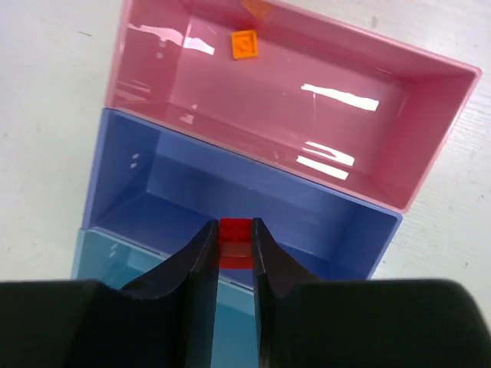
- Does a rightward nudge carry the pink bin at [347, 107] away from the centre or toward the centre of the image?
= away from the centre
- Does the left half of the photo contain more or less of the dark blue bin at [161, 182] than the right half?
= more
